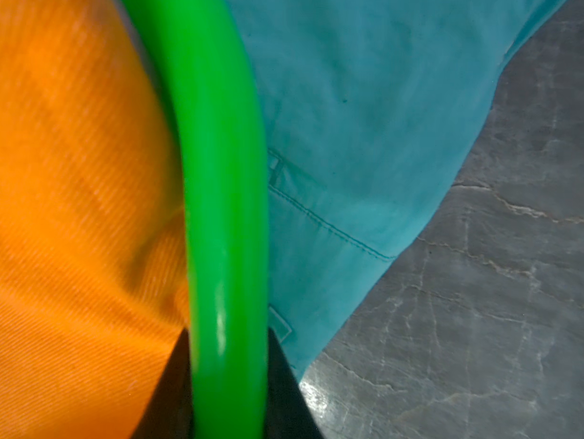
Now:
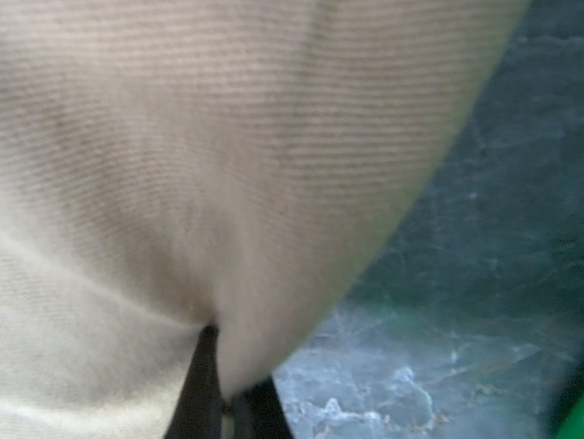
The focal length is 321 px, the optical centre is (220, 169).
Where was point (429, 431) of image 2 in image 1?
out of view
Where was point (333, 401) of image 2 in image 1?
out of view
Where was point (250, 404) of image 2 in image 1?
on the gripper
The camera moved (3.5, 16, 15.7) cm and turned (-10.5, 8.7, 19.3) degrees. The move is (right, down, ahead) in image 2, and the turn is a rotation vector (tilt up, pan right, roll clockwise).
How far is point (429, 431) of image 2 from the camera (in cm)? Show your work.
Same point in image 1: out of view, so can't triangulate
Estimated depth: about 10.2 cm
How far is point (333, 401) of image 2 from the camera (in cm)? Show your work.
Same point in image 1: out of view, so can't triangulate
Estimated depth: about 10.2 cm
